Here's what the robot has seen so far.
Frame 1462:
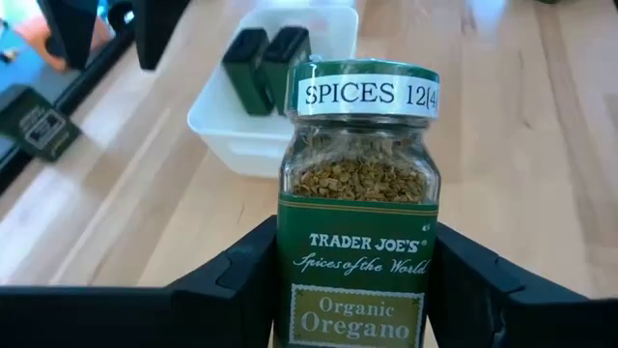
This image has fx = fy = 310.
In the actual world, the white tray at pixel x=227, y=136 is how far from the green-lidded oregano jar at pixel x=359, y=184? about 21.9 cm
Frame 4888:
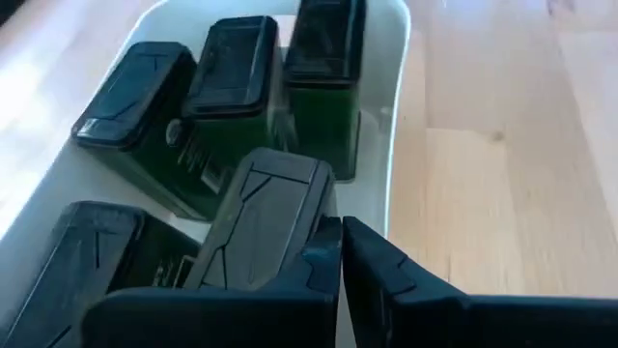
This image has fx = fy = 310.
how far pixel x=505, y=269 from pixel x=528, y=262 about 1.2 cm
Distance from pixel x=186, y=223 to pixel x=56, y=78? about 21.7 cm
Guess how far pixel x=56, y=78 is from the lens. about 27.5 cm
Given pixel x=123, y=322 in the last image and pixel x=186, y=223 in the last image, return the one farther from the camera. pixel x=186, y=223 in the last image
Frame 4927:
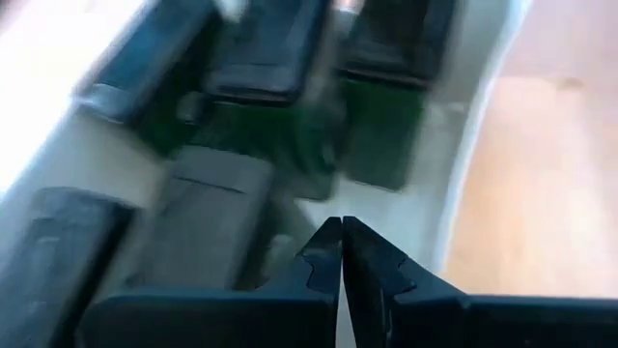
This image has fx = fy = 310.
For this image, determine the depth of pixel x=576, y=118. about 15.5 cm
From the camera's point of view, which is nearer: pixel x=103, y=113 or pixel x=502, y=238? pixel x=103, y=113
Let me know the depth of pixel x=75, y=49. about 25.9 cm
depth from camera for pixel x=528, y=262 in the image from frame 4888 about 15.8 cm
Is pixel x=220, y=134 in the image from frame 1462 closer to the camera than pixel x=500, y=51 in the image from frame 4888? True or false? false
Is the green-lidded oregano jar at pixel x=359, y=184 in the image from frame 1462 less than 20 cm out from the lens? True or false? true
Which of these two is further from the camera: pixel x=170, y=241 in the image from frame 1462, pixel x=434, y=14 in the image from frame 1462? pixel x=434, y=14 in the image from frame 1462
